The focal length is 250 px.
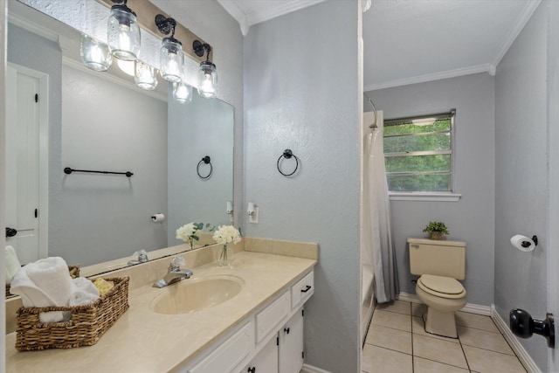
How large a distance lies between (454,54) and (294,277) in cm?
258

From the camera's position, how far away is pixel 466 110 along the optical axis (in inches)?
105

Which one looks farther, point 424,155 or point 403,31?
point 424,155

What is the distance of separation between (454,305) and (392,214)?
109 centimetres

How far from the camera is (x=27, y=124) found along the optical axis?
2.90 ft

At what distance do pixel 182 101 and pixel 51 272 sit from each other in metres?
1.05

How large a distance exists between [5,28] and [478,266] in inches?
137

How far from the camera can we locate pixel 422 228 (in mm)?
2832

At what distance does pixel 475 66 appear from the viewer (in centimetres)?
259

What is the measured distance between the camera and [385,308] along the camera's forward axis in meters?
2.74

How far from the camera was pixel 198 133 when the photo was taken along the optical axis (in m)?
1.60

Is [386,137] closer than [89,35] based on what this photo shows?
No

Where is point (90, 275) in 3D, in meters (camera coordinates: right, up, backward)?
(-0.78, -0.37, -1.05)

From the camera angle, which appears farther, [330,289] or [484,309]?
[484,309]

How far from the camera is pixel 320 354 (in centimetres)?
167

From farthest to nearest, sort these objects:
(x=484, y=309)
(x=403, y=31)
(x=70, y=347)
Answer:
(x=484, y=309) → (x=403, y=31) → (x=70, y=347)

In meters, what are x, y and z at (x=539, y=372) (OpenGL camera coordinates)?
(1.75, -1.25, -1.71)

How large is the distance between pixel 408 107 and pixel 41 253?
330 centimetres

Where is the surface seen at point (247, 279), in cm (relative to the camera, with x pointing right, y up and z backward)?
(-17, -48, -131)

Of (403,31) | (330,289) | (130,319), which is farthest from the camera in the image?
(403,31)

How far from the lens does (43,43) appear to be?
0.94 m

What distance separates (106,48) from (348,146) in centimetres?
133

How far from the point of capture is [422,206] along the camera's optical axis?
9.32 feet
